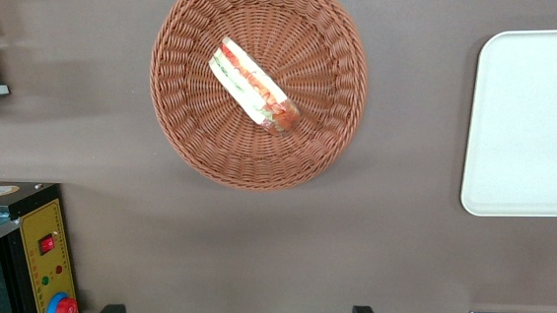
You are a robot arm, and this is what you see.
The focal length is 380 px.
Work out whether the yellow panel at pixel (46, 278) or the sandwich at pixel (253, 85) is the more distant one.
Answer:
The yellow panel is more distant.
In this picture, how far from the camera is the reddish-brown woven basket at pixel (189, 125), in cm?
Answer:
Its depth is about 57 cm.
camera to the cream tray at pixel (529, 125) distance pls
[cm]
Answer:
It's about 55 cm away.
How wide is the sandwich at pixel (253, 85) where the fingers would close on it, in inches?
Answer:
That'd be about 2 in.
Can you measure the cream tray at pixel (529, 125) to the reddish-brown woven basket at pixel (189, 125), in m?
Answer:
The distance is about 0.49 m.
